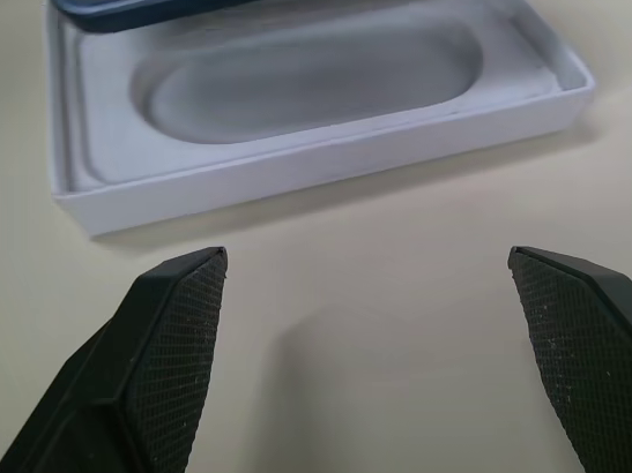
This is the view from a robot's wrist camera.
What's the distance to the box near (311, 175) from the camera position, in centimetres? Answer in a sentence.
The depth is 15.3 centimeters.
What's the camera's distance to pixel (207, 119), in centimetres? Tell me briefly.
17.0 centimeters or so.
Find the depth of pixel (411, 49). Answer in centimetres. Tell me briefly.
About 18.9 centimeters from the camera.
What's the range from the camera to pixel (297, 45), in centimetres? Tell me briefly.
Estimated at 19.2 centimeters.
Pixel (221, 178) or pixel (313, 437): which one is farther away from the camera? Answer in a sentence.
Pixel (221, 178) is further.
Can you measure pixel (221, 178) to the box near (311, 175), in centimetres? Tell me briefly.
Estimated: 3.0 centimeters.
